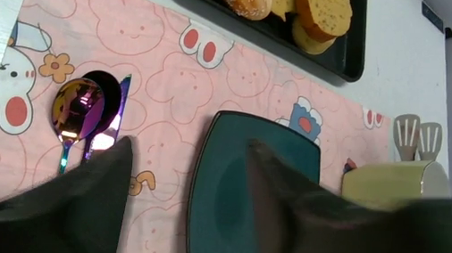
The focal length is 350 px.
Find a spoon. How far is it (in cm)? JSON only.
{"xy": [79, 102], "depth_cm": 27.8}
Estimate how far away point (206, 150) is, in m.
0.343
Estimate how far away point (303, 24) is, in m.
0.429
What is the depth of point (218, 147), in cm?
35.2
